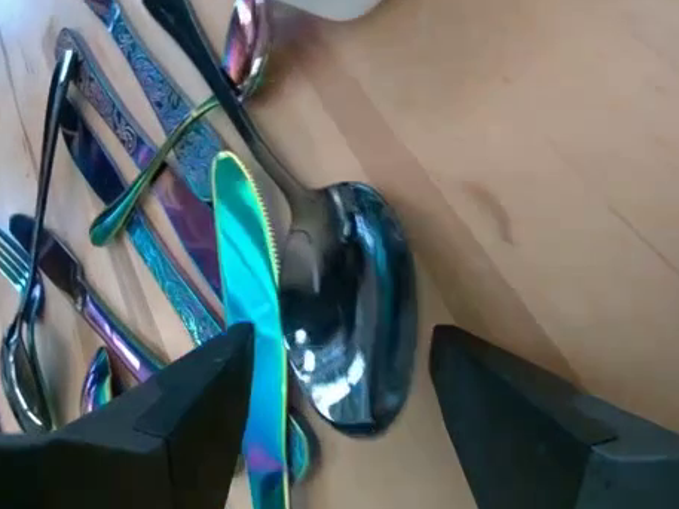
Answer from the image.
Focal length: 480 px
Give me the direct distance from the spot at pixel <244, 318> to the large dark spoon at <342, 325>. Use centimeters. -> 4.3
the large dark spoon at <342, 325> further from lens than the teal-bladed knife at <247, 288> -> no
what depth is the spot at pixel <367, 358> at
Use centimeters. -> 9.5
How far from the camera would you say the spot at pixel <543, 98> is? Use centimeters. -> 9.6
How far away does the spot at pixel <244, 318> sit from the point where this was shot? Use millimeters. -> 132
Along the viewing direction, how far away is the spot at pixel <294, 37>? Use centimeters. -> 12.7
